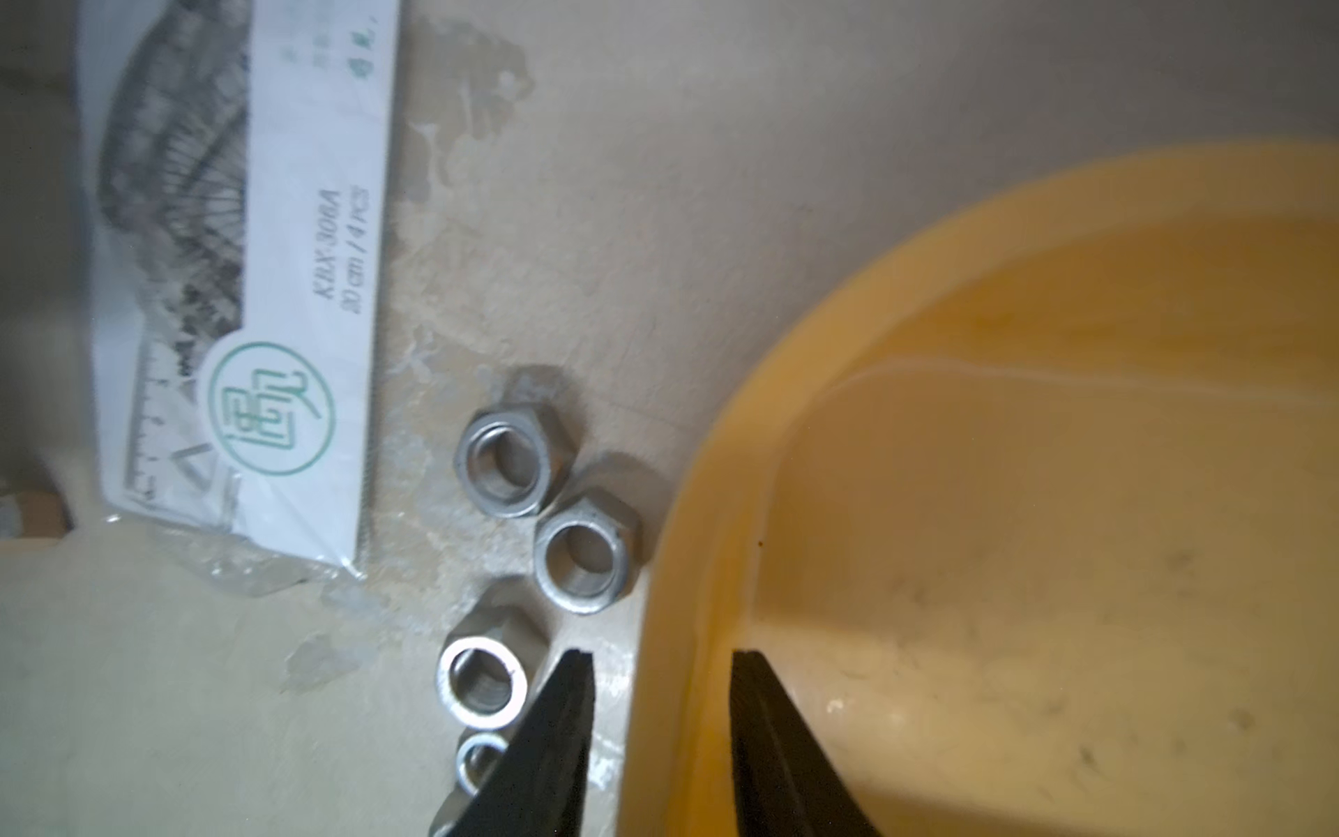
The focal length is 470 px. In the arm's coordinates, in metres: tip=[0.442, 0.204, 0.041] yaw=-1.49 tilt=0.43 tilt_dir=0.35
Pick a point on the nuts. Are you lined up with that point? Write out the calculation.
Nuts: pixel (585, 549)
Going straight down, the gripper lands at: (676, 622)
Offset right in the picture ≈ -0.023 m
Offset up in the picture ≈ 0.017 m
Picture right, in the arm's axes = (cos(yaw), sin(yaw)) = (cos(-1.49), sin(-1.49)) = (0.081, -0.997)
Picture up, in the arm's axes = (-sin(yaw), cos(yaw)) = (0.997, 0.081)
Move = offset right × picture right + offset up × picture up = -0.023 × (0.081, -0.997) + 0.017 × (0.997, 0.081) = (0.015, 0.024) m
Target = tip + move = (0.442, 0.204) + (0.015, 0.024) = (0.457, 0.228) m
Distance to move = √(0.015² + 0.024²) = 0.028 m
Lined up (within 0.02 m)? 0.028 ≥ 0.02, so no
